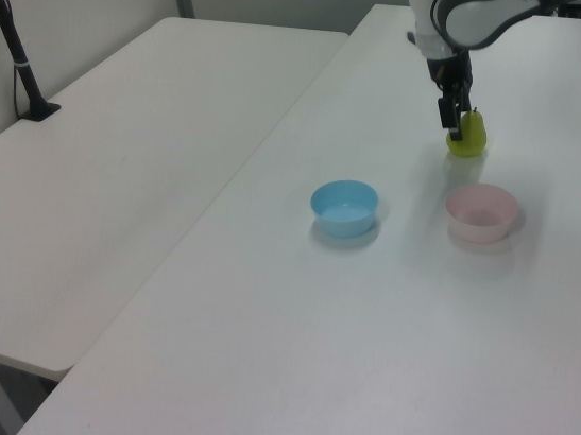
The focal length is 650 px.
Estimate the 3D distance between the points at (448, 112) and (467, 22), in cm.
22.5
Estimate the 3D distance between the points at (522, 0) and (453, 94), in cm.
26.5
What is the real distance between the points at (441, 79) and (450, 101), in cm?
4.5
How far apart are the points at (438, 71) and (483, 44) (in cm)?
16.7
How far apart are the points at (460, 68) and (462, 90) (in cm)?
5.1
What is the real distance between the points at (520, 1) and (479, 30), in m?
0.07
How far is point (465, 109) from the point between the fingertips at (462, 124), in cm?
4.3
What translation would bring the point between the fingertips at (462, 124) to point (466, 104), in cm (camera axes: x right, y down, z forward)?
1.2, -4.0, 1.8
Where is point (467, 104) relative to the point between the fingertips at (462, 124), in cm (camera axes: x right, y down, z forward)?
1.4, -4.0, 1.8
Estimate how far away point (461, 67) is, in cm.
111.9
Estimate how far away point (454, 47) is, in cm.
108.5
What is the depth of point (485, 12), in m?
0.92
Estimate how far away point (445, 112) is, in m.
1.14
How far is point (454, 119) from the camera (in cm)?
113.7
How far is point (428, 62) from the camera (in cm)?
113.5
